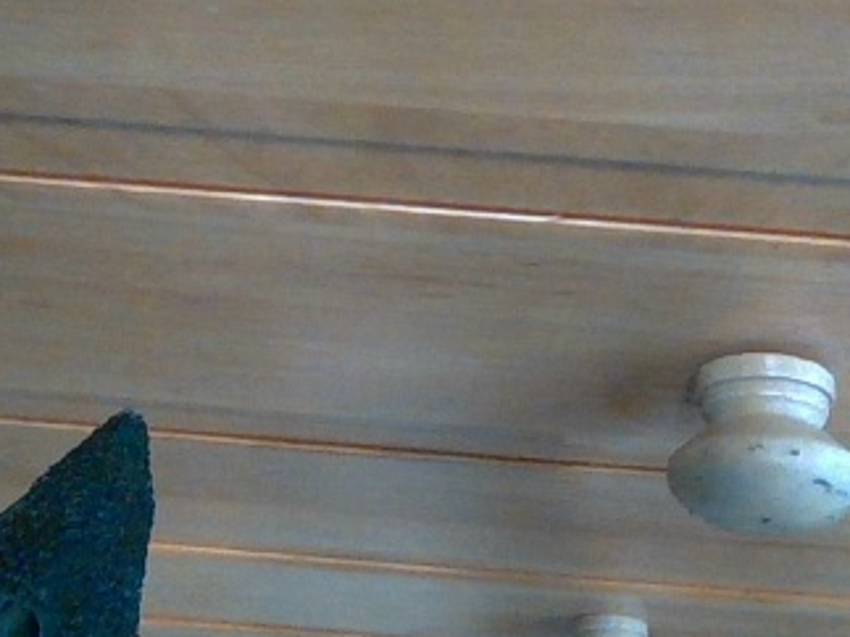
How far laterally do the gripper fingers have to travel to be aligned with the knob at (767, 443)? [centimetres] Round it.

3cm to the right.

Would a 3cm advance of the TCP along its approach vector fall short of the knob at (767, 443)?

No.

